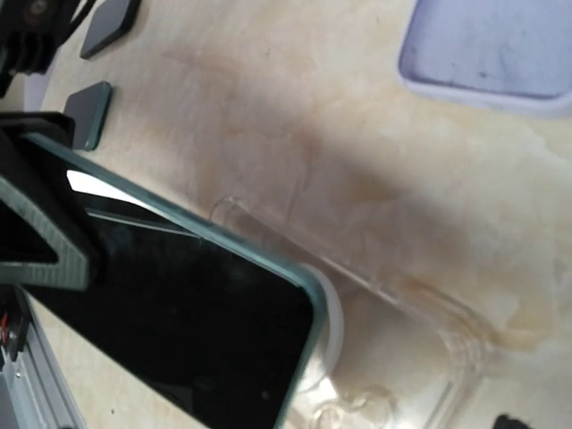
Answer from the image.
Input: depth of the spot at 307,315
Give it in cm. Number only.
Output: 12.1
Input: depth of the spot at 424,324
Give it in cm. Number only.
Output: 15.0
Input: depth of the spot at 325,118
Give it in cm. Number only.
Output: 20.4
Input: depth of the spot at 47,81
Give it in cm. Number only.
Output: 67.0
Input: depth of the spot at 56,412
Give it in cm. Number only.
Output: 37.6
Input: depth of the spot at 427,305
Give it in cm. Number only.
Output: 15.1
